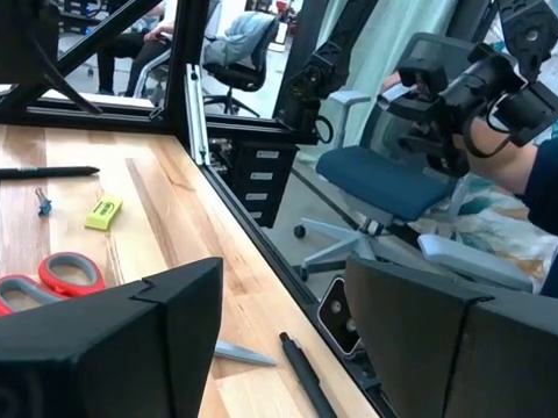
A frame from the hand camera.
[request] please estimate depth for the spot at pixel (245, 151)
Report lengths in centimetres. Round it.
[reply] about 66 cm
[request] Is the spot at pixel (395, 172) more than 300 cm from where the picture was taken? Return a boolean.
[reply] false
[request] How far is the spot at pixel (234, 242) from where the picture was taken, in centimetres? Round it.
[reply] about 38 cm
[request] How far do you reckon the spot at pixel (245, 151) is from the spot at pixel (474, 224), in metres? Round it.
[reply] about 1.68 m
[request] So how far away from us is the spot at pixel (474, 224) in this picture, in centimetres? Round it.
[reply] about 196 cm
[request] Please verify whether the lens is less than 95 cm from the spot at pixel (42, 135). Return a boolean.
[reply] true
